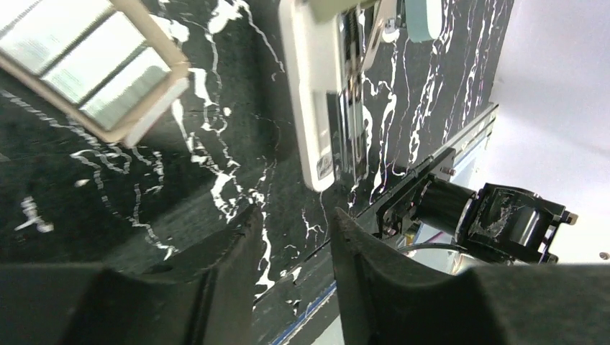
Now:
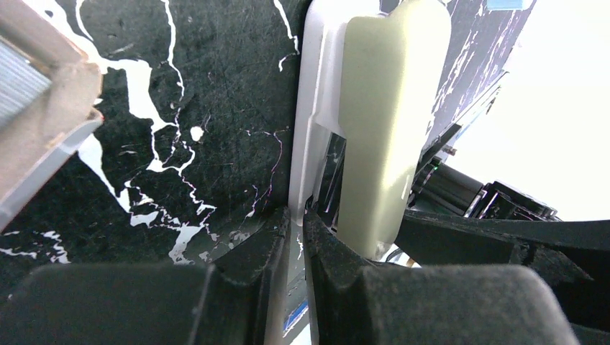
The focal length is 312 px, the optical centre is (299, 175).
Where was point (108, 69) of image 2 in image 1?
[188, 71]
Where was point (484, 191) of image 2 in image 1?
[476, 195]
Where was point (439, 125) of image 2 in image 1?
[427, 144]
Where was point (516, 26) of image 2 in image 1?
[488, 63]
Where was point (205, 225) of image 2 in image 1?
[233, 176]
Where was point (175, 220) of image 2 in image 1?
[216, 166]
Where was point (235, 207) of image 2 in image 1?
[252, 169]
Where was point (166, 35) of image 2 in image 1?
[213, 57]
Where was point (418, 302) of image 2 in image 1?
on the gripper
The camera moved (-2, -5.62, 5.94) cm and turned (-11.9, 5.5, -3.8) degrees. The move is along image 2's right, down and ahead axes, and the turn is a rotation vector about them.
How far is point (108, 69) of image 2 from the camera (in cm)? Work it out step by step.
Same point in image 1: (188, 71)
Lens distortion: small
With the camera's turn undone = (188, 71) rotated by (11.9, -5.5, 3.8) degrees = (150, -24)
Disparity in y = -24 − 69 = -93 px
Pixels from centre = -24 − 175 = -199 px
Depth = (focal length × move down − pixels from centre × move ahead) ÷ disparity = (312 × (-5.62) − (-199) × 5.94) ÷ (-93) = (-1753.44 − (-1182.06)) ÷ (-93) = -571.38 ÷ (-93) = 6.1 cm
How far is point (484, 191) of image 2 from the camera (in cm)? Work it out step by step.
Same point in image 1: (476, 195)
Lens distortion: small
With the camera's turn undone = (476, 195) rotated by (11.9, -5.5, 3.8) degrees = (439, 141)
Disparity in y = 141 − 191 = -50 px
Pixels from centre = 141 − 175 = -34 px
Depth = (focal length × move down − pixels from centre × move ahead) ÷ disparity = (312 × (-5.62) − (-34) × 5.94) ÷ (-50) = (-1753.44 − (-201.96)) ÷ (-50) = -1551.48 ÷ (-50) = 31.0 cm
